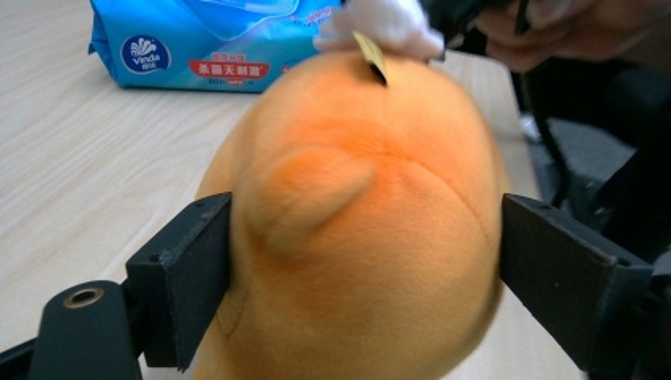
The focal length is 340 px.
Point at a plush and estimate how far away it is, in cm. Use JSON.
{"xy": [356, 222], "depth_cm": 7.2}
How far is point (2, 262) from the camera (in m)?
0.163
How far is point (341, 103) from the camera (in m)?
0.089
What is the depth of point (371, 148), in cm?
7.7
